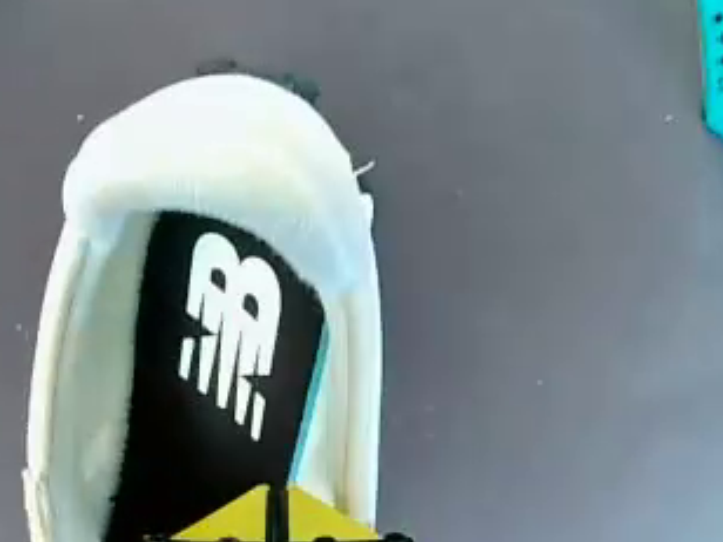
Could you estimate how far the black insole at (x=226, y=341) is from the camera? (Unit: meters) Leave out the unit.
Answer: 0.14
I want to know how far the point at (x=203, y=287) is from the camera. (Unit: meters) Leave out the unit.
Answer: 0.14
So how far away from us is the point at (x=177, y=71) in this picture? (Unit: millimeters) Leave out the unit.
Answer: 160
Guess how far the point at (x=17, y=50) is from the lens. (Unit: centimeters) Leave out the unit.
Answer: 14
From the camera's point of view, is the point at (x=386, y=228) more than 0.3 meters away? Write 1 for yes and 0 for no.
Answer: 0
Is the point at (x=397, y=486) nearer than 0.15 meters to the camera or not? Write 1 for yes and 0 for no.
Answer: 0
